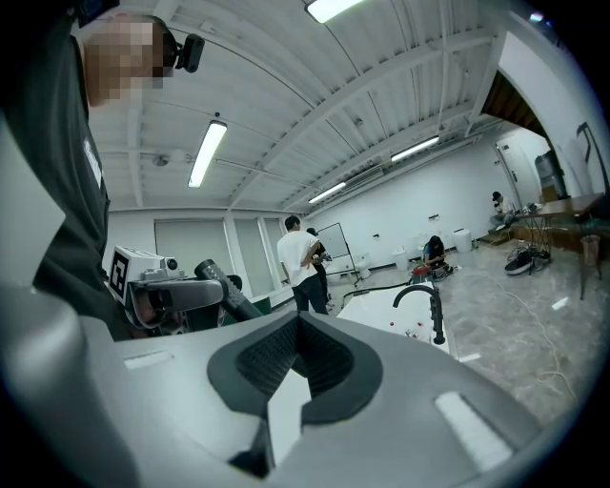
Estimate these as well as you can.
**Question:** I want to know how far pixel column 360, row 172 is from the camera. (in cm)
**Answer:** 378.4 centimetres

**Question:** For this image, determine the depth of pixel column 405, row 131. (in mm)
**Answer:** 2208 millimetres

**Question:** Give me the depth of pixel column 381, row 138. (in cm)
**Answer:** 247.4 centimetres

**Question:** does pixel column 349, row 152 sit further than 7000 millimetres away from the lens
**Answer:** nope

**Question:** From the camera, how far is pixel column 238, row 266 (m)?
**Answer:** 3.388 metres

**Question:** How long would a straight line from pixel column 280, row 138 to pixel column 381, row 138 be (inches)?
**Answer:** 85.4 inches

